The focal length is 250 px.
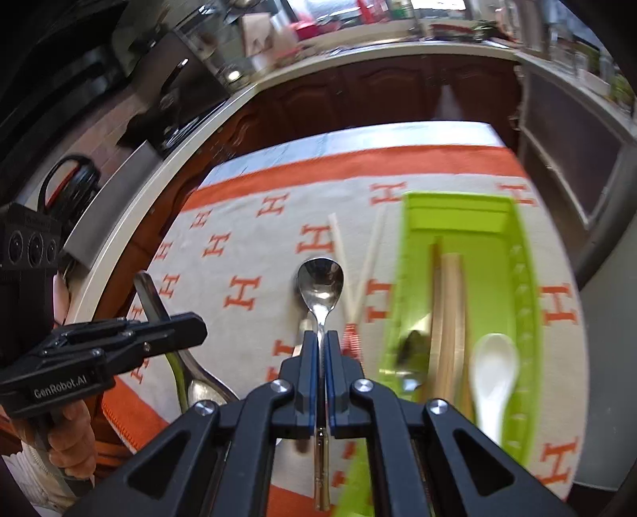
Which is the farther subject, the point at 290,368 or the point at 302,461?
the point at 302,461

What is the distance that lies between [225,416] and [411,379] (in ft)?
0.465

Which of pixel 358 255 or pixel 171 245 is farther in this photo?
pixel 171 245

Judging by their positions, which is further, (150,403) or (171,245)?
(171,245)

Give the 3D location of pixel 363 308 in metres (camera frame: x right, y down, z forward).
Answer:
(0.041, 0.032, 0.222)

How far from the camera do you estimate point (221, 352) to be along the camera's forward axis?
249mm

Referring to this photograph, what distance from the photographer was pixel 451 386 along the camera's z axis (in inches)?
5.87

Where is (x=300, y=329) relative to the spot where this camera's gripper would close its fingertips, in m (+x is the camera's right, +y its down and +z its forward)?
(-0.019, 0.018, 0.103)

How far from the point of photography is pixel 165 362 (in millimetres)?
270

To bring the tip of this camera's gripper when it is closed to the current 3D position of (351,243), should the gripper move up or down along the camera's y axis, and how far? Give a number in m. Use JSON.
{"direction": "up", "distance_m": 0.070}

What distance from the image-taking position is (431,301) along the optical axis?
19.7 centimetres

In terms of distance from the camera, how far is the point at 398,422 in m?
0.060

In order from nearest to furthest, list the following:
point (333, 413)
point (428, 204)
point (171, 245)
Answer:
point (333, 413), point (428, 204), point (171, 245)

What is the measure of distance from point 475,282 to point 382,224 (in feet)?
0.399

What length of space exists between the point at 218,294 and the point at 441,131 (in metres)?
0.449

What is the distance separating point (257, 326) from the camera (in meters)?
0.252

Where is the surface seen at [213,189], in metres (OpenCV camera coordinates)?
(-0.233, -0.187, 0.480)

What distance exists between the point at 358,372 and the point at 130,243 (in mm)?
566

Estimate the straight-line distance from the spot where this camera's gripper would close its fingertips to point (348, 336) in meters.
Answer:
0.084

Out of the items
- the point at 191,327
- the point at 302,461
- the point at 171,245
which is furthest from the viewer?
the point at 171,245

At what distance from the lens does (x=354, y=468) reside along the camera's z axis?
11.3cm

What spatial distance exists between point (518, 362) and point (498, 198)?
150 millimetres

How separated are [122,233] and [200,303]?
303 mm

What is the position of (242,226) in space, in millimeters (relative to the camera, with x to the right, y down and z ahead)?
(-118, -74, 358)

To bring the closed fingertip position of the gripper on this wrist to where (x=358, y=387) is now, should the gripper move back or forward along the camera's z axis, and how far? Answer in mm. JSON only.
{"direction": "back", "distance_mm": 51}

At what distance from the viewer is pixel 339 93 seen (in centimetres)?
77.0

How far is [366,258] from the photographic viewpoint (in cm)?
25.0
